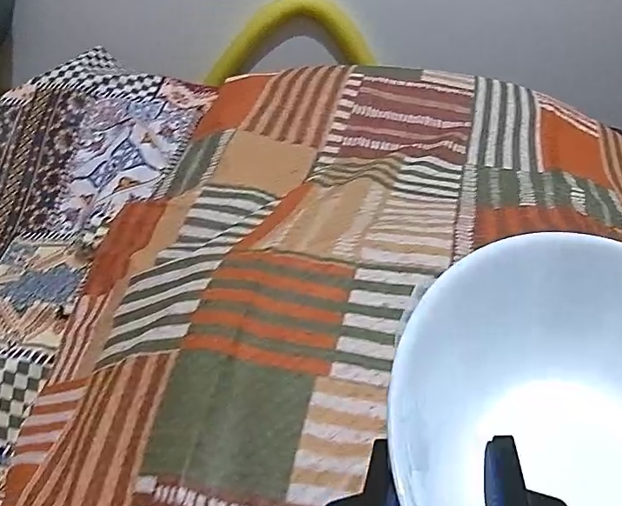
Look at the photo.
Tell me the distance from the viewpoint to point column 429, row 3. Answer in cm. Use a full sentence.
The distance between the lens and point column 429, row 3 is 139.0 centimetres.
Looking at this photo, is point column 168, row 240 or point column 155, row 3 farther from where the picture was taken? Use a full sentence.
Depth comparison of point column 168, row 240 and point column 155, row 3: the farther is point column 155, row 3.
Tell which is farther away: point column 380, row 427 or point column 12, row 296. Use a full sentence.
Comparing point column 12, row 296 and point column 380, row 427, the more distant object is point column 12, row 296.
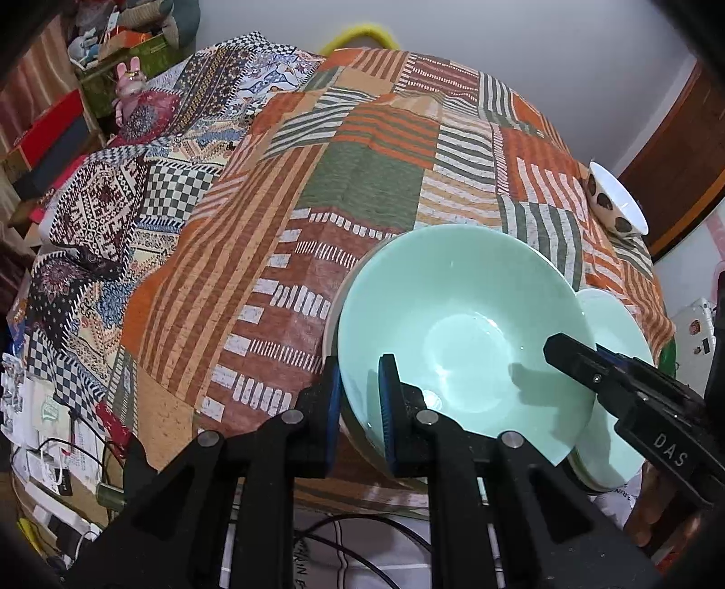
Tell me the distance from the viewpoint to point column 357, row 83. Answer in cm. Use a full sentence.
The distance between the lens and point column 357, row 83 is 44.9 centimetres.
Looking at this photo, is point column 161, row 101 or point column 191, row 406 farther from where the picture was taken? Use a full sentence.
Depth comparison of point column 161, row 101 and point column 191, row 406: the farther is point column 161, row 101.
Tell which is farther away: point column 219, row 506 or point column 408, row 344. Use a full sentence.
Comparing point column 408, row 344 and point column 219, row 506, the more distant object is point column 408, row 344.
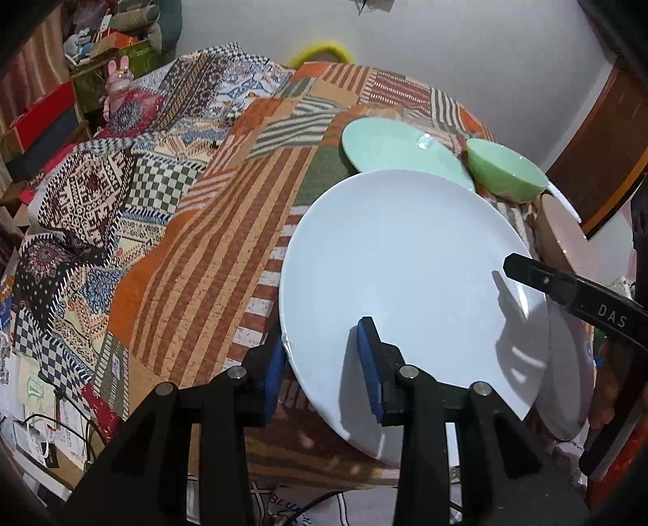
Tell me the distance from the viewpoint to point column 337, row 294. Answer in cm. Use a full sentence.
The distance between the lens and point column 337, row 294 is 12.7 centimetres.
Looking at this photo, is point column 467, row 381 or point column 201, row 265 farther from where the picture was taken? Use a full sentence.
Depth comparison of point column 467, row 381 and point column 201, row 265: the farther is point column 201, row 265.
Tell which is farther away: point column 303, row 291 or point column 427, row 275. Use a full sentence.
Comparing point column 427, row 275 and point column 303, row 291, the more distant object is point column 427, row 275.
